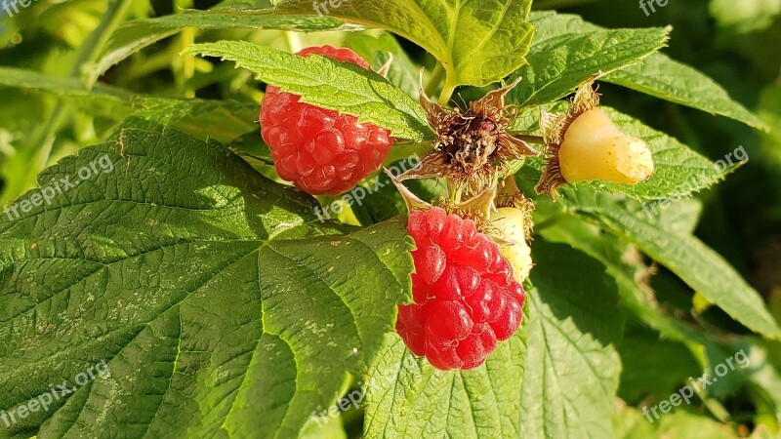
Range to the dried sepal at (472, 142), in inches? A rough figure will do. Digits only.
Answer: 6
How distant is the ripe red raspberry at (457, 294) from the unripe yellow raspberry at (589, 146), in inches? A rough figure will do. Digits only.
Answer: 1
With the gripper opened to 0.3 inches, will the dried sepal at (472, 142) fit between the fingers? Write 1 for yes and 0 for no.
Answer: 0
Could you estimate how far the green leaf at (197, 19) is from the camera, in inches? A rough figure will do. Digits only.
Answer: 7
